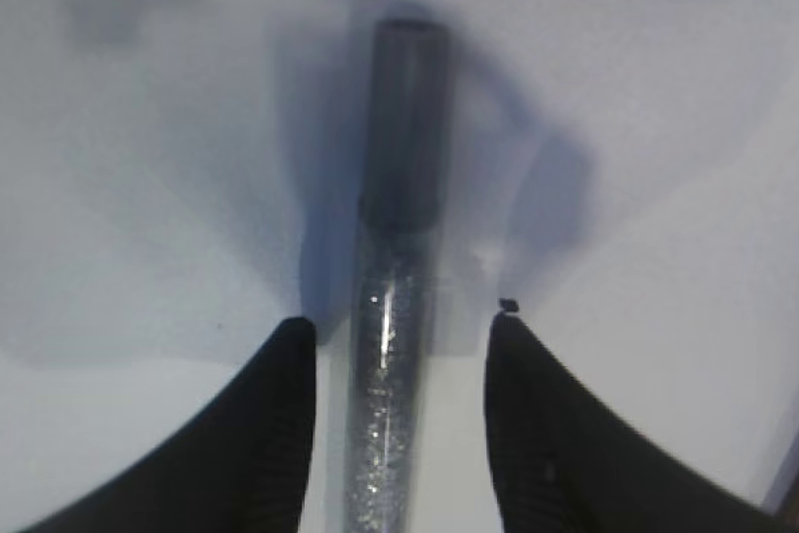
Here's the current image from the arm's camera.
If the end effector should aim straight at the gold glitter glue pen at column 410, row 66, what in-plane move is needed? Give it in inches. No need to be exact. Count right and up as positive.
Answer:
(+0, +2)
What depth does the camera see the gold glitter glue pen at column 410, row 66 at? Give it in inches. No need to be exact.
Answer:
4
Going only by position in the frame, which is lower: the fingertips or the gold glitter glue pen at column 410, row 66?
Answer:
the fingertips
